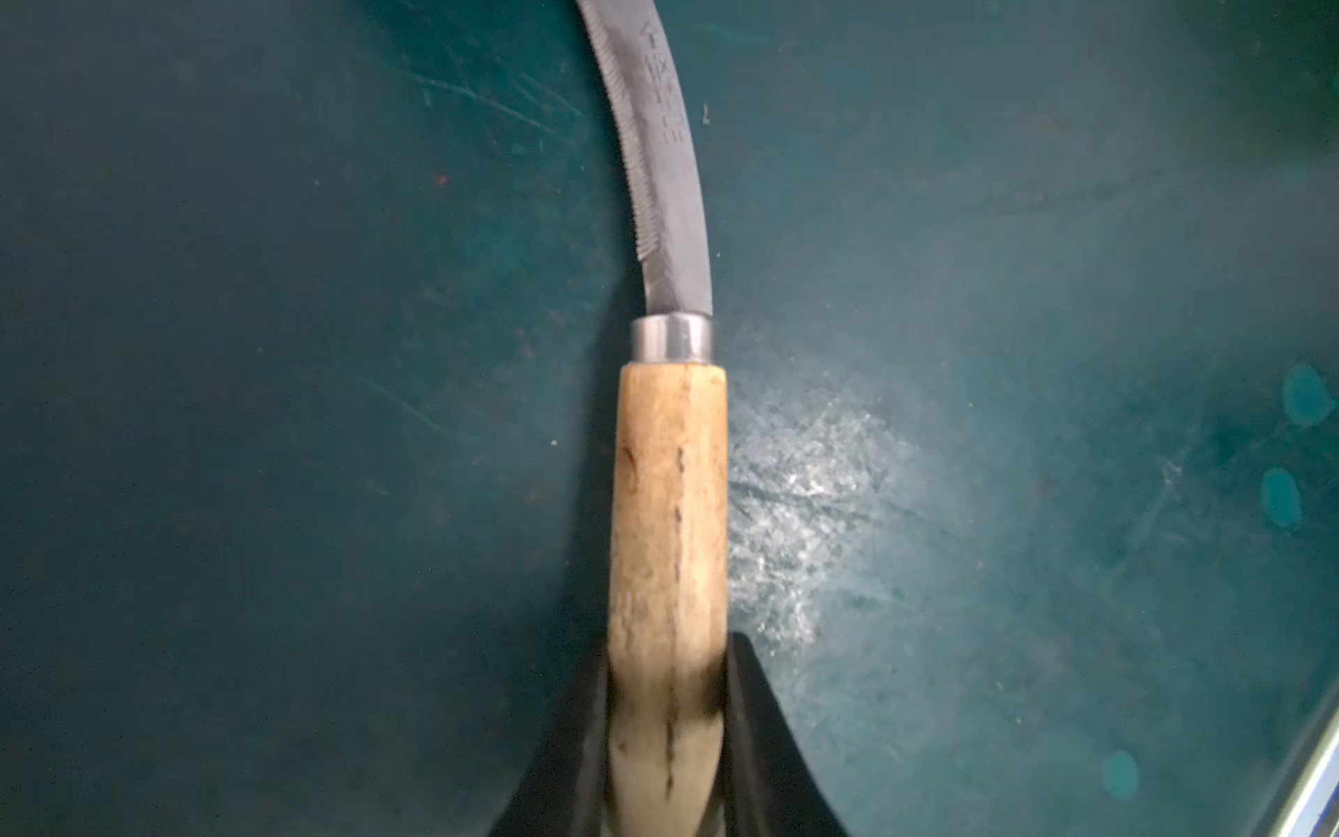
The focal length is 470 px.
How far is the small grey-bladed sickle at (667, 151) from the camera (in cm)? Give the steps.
Actual size: about 1.3 cm
Edge pixels: (624, 162), (692, 146)
Size in the image = sqrt((692 - 624)^2 + (162 - 146)^2) = 70 px
Distance = focal length * actual size / size in the image = 470 * 1.3 / 70 = 8.7 cm
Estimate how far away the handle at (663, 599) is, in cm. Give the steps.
Actual size: about 2.0 cm
Edge pixels: (609, 599), (726, 601)
Size in the image = sqrt((726 - 609)^2 + (601 - 599)^2) = 117 px
Distance = focal length * actual size / size in the image = 470 * 2.0 / 117 = 8.0 cm
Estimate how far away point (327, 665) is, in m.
0.086
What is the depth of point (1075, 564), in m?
0.117
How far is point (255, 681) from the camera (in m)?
0.084
